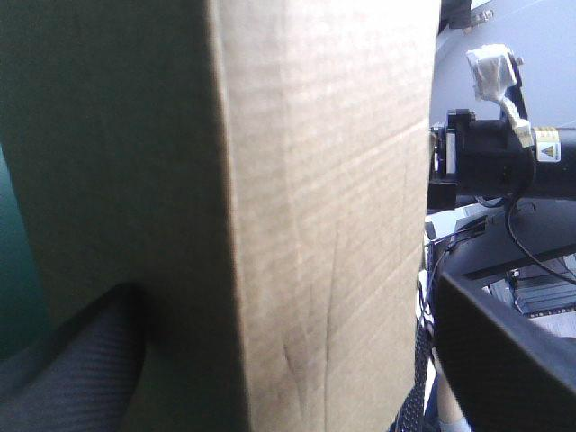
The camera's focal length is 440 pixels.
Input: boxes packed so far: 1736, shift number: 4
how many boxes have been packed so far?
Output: 1736 boxes have been packed so far.
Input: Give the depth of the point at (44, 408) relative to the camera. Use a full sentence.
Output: In this image, the depth of the point at (44, 408) is roughly 73 millimetres.
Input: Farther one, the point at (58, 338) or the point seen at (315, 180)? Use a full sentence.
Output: When the point at (58, 338) and the point seen at (315, 180) are compared by camera distance, the farther is the point seen at (315, 180).
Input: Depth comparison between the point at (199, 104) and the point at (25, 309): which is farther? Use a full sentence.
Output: Comparing how far the point at (199, 104) and the point at (25, 309) are from the camera, the farther is the point at (25, 309).
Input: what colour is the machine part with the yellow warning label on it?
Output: black
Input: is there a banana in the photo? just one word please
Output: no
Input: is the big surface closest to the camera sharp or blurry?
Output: a bit blurry
